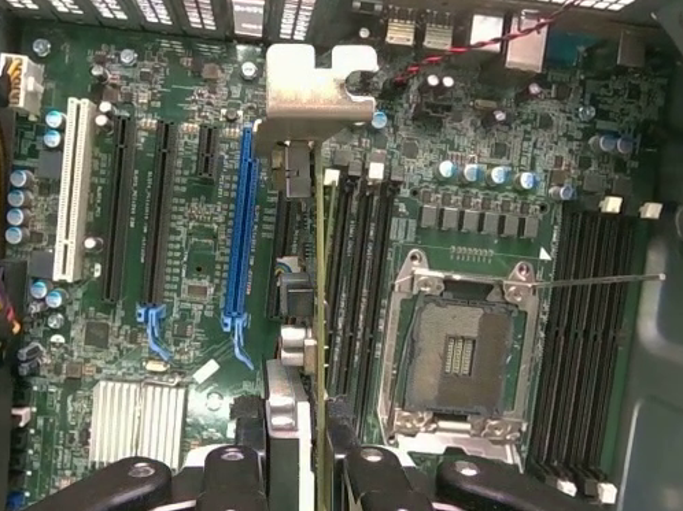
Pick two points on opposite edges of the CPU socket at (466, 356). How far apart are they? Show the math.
Physical size ≈ 7.7 cm
Opposite edges: (385, 347), (531, 364)
Apparent size = √((531 − 385)² + (364 − 347)²) = 147 px
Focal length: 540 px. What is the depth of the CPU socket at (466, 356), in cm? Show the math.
Depth = focal length × physical size ÷ apparent size = 540 × 7.7 ÷ 147 = 28.3 cm
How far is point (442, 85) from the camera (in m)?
0.258
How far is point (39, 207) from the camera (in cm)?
26.2
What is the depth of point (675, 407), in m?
0.251
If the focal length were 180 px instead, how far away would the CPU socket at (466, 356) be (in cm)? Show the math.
Depth = focal length × physical size ÷ apparent size = 180 × 7.7 ÷ 147 = 9.4 cm
